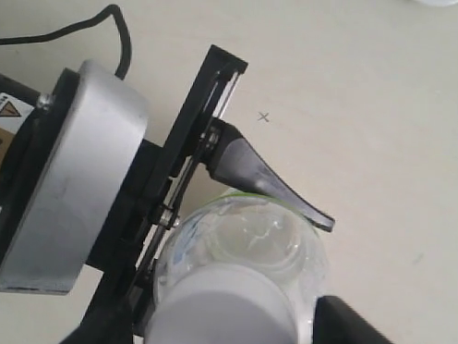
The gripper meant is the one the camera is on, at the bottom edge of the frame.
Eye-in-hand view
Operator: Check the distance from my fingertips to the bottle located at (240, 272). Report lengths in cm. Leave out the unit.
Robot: 1.6
